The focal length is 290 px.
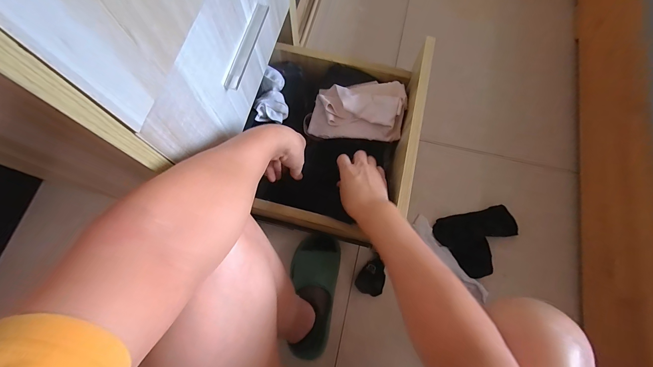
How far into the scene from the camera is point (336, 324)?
0.654m

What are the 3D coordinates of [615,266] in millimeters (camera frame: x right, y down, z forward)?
(599, 172, 606)

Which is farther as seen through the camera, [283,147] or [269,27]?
[269,27]

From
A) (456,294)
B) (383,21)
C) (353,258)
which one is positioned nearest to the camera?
(456,294)

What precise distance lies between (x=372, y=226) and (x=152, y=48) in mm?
299

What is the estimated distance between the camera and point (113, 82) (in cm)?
19.9

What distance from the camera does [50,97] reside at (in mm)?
162

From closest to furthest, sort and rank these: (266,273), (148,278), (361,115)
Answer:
(148,278)
(266,273)
(361,115)

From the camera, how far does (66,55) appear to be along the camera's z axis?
16.4 centimetres

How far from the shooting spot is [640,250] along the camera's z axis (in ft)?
1.822

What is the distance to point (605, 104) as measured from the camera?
69.6cm

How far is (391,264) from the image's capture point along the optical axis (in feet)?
1.133

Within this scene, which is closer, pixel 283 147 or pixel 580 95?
pixel 283 147

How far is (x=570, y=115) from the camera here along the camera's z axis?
796 millimetres

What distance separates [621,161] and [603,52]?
1.044 ft

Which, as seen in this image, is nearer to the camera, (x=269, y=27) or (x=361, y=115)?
(x=269, y=27)

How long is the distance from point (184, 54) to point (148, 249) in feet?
0.586

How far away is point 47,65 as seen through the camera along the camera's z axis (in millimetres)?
157

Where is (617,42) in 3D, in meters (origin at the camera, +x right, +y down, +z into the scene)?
(0.699, -0.338, 0.700)

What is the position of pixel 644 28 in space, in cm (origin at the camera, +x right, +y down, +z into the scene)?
(68.2, -33.2, 62.7)

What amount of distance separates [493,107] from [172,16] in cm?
83.8

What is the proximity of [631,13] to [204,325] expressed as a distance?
105.5 cm

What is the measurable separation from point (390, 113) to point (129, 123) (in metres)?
0.402
